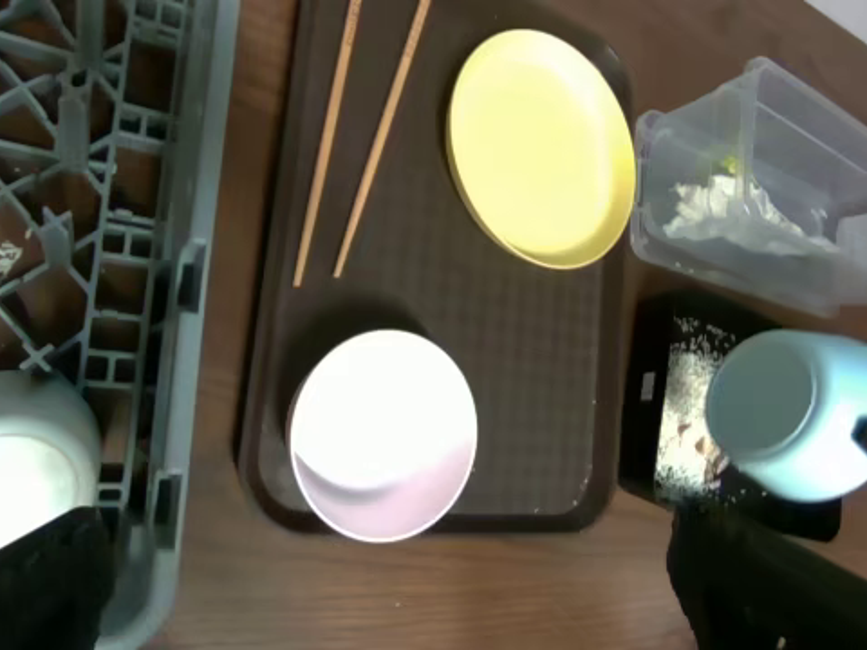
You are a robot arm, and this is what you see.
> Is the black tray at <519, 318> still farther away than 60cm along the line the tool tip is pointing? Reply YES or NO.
NO
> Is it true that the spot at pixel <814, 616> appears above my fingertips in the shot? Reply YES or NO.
NO.
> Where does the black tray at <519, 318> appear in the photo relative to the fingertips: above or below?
In the photo, the black tray at <519, 318> is above the fingertips.
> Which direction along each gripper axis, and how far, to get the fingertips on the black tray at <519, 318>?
Using the gripper's own axes, the move from the fingertips to the black tray at <519, 318> is 104mm to the right, 118mm down and 330mm forward.
